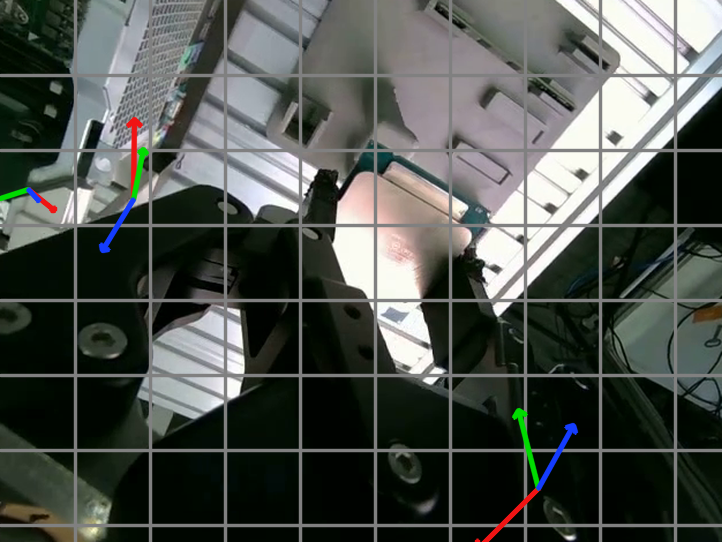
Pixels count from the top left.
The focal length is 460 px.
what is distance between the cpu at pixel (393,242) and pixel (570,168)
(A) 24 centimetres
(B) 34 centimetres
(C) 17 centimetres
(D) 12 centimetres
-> B
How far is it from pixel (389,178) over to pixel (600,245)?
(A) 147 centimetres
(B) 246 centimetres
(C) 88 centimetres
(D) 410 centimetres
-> A
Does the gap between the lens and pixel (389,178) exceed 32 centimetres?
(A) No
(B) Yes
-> A
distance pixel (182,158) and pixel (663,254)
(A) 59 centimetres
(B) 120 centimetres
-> B
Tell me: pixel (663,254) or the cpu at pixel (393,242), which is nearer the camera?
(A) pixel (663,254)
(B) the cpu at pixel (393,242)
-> B
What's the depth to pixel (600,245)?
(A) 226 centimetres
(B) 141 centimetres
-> B
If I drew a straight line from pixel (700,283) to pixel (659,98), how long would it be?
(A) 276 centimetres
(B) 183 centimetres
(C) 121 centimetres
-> C
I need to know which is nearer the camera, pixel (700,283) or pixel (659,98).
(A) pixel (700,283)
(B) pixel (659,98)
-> B
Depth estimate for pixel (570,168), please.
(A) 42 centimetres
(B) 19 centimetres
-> A
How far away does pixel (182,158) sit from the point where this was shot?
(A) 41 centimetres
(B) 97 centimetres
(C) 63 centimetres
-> A
